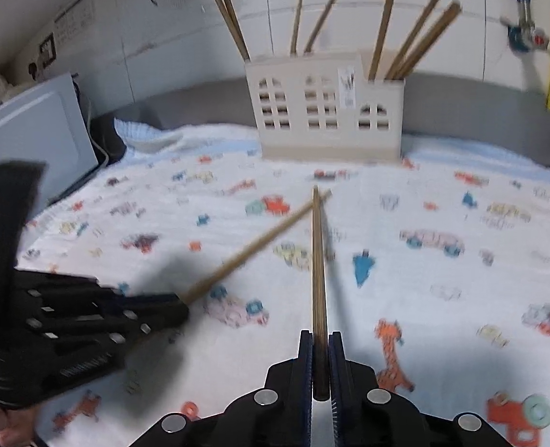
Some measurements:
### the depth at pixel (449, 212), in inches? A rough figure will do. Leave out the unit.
10

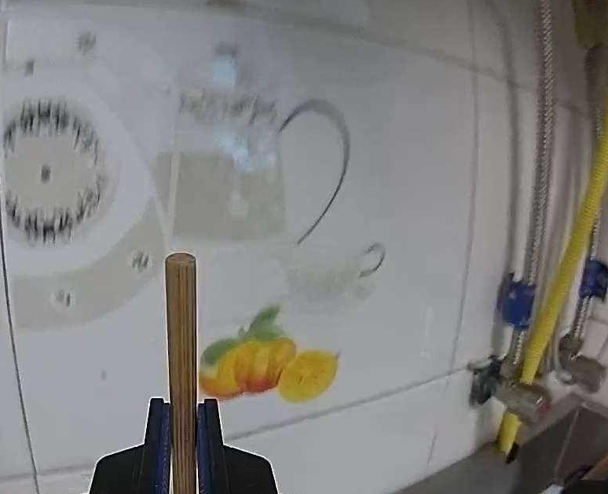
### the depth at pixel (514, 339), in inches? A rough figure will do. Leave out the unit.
16

